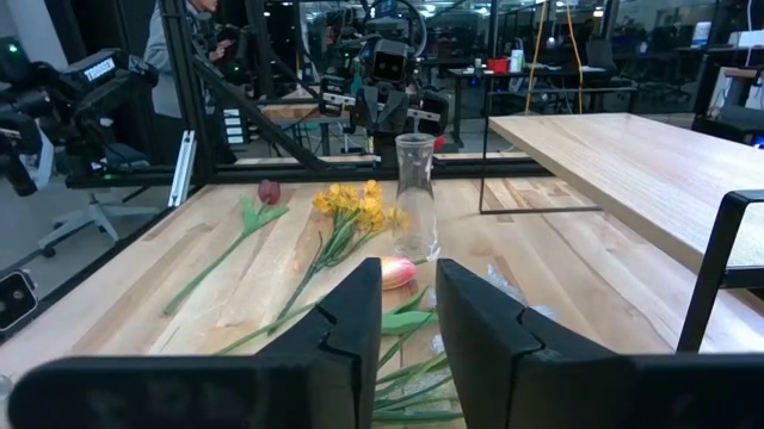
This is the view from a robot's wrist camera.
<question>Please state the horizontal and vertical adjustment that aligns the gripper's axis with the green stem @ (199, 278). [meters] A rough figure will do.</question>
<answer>left by 0.22 m / down by 0.17 m</answer>
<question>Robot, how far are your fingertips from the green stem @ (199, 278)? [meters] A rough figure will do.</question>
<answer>0.41 m</answer>
